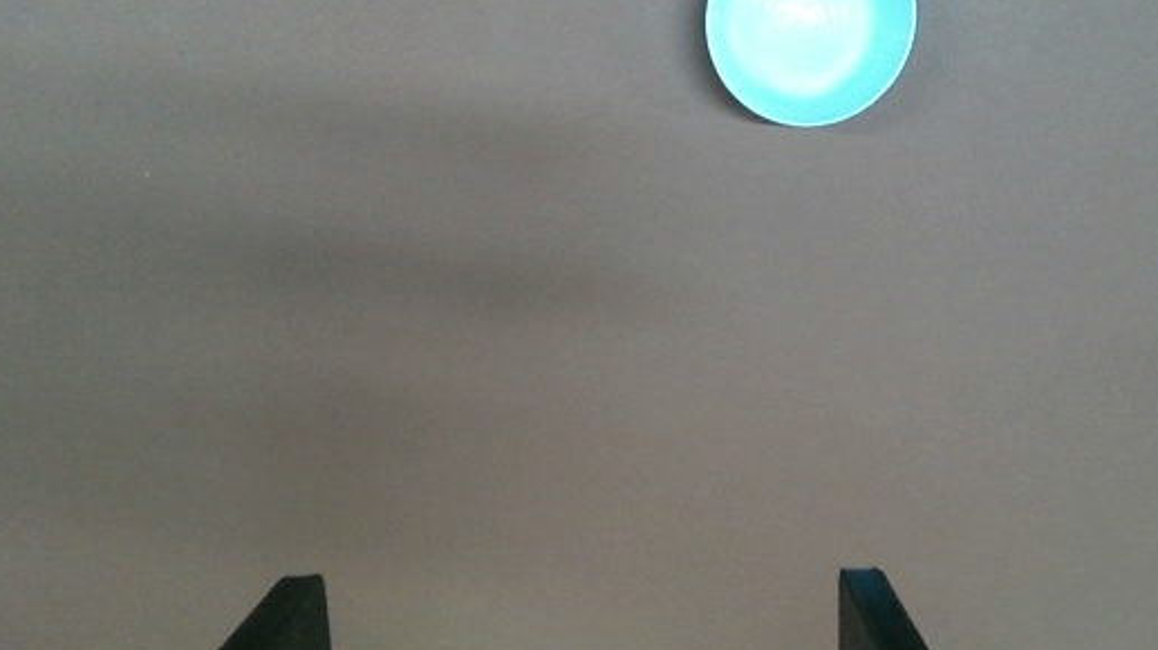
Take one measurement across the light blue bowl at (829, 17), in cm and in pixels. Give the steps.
Actual size ≈ 12.1 cm
Edge pixels: (706, 17), (914, 17)
Size in pixels = 914 − 706 = 208 px
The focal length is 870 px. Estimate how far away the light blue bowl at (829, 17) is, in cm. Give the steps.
Distance from the camera = focal length × actual size ÷ size in pixels = 870 × 12.1 ÷ 208 = 50.6 cm
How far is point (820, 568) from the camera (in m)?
0.629
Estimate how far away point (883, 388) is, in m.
0.592
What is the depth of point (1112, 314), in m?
0.575
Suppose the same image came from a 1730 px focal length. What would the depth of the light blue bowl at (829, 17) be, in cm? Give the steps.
Distance from the camera = focal length × actual size ÷ size in pixels = 1730 × 12.1 ÷ 208 = 100.6 cm
